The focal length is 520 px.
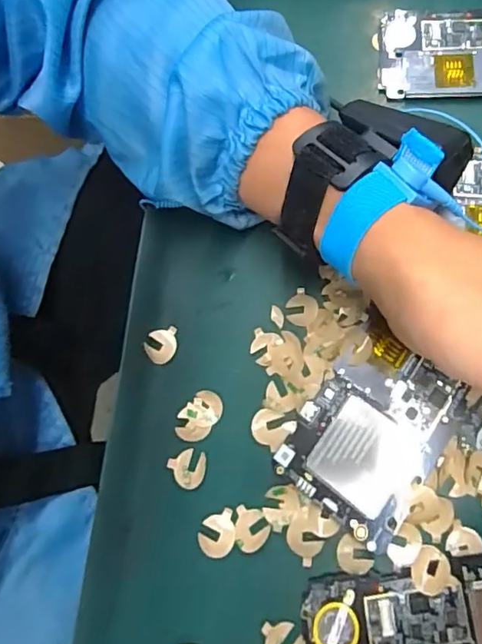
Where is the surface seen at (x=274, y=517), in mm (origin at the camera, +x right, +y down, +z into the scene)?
(21, 87, 280)

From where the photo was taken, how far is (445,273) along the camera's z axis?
7.11 inches

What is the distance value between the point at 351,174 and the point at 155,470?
0.588ft

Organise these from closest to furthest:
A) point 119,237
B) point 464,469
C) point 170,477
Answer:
point 464,469 < point 170,477 < point 119,237

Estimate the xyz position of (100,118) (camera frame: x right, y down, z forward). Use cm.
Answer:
(-7.6, -11.9, 29.9)

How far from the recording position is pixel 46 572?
18.13 inches

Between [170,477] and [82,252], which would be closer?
[170,477]

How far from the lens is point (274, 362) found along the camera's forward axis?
0.951ft

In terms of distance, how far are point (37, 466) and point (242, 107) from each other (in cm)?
31.9

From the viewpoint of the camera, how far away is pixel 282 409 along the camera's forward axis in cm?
28.6

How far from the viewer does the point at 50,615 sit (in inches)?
17.84

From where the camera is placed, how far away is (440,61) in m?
0.285

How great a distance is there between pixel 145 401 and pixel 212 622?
103mm

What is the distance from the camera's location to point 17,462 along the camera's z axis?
0.438 m

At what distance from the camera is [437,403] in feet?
0.871

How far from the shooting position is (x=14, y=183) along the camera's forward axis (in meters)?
0.502

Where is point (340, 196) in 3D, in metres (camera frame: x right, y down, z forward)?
(0.044, -0.056, 0.214)

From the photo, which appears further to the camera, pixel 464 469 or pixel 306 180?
pixel 464 469

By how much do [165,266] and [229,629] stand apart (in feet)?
0.580

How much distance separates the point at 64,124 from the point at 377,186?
208 millimetres

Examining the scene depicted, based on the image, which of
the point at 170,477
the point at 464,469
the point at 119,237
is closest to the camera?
the point at 464,469

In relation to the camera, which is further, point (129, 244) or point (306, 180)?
point (129, 244)
